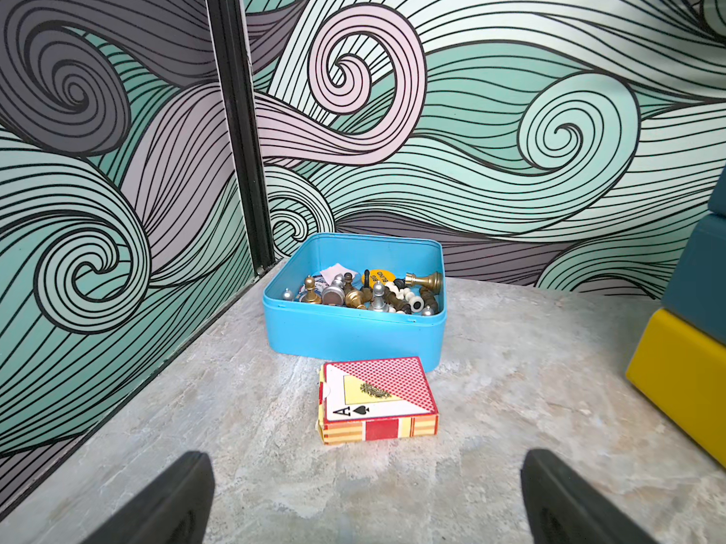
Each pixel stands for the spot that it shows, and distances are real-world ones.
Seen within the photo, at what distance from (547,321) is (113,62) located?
53.0 cm

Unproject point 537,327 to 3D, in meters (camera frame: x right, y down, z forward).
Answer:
(0.212, 0.064, 0.387)

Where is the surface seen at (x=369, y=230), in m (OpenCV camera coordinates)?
(0.012, -0.065, 0.546)

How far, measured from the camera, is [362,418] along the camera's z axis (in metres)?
0.255

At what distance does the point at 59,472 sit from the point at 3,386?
0.245 feet

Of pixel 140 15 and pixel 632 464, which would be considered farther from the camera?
pixel 140 15

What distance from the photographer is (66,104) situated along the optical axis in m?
0.276

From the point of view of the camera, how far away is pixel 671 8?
349 mm

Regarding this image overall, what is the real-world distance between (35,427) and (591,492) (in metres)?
0.383

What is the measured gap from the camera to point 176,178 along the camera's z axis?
39.2 cm

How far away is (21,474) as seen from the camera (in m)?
0.257

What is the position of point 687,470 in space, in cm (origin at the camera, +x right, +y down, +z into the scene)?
(24.3, 13.9, 23.4)

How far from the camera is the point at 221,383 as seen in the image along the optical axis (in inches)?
12.92

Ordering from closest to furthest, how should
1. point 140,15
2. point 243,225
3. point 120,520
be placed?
point 120,520 < point 140,15 < point 243,225

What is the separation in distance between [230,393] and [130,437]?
8.2 cm

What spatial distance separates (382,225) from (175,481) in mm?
480

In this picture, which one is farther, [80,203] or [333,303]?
[333,303]

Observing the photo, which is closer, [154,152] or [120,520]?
[120,520]

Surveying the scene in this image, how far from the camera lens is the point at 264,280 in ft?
1.647

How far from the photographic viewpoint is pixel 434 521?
8.32 inches

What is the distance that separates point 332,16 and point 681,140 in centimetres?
46.1

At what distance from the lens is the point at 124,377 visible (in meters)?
0.341

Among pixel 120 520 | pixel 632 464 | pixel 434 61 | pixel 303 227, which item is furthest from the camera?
pixel 303 227
